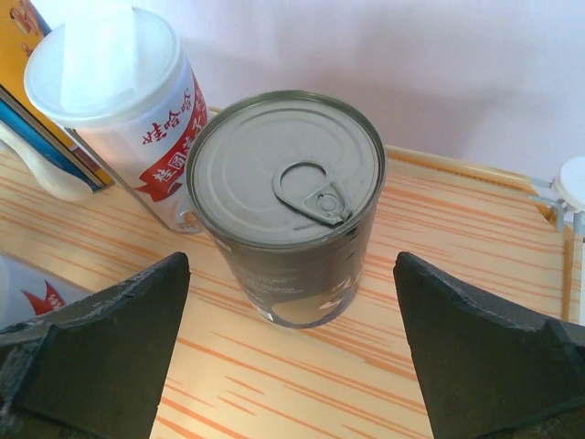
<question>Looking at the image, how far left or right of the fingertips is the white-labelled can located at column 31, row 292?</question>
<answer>I'd say 87 millimeters left.</answer>
